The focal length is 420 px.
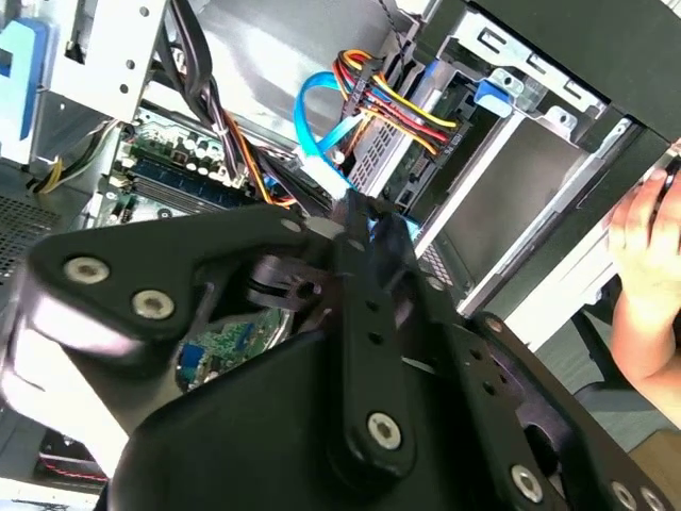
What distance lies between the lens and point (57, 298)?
0.206 feet

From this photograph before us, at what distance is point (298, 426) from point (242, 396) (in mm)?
10

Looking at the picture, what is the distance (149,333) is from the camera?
0.213 ft

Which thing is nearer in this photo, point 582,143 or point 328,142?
point 582,143

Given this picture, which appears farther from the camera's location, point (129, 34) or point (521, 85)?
point (521, 85)

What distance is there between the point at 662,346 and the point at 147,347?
0.635 m

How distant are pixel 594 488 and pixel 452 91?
0.172 metres

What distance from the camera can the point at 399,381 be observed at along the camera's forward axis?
0.075 meters

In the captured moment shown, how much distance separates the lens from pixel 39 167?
13.00 inches

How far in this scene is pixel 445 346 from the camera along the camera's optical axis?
0.307ft

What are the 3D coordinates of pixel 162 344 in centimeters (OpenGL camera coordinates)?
(-2.8, -1.5, -6.7)

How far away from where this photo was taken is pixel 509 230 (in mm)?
261

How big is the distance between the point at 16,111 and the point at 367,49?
0.234 metres

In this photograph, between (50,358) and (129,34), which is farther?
(129,34)

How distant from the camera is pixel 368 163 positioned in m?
0.245

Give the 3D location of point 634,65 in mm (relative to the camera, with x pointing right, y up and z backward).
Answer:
(121, 77, -171)

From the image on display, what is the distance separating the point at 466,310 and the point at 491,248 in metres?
0.054

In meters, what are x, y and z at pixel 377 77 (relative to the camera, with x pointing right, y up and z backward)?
(0.016, 0.076, -0.181)

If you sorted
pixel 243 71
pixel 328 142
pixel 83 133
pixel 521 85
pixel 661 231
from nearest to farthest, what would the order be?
pixel 521 85 → pixel 83 133 → pixel 328 142 → pixel 243 71 → pixel 661 231

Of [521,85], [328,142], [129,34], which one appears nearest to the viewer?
[129,34]

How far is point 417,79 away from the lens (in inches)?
9.07

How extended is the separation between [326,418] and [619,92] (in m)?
0.188

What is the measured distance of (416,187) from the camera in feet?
0.704
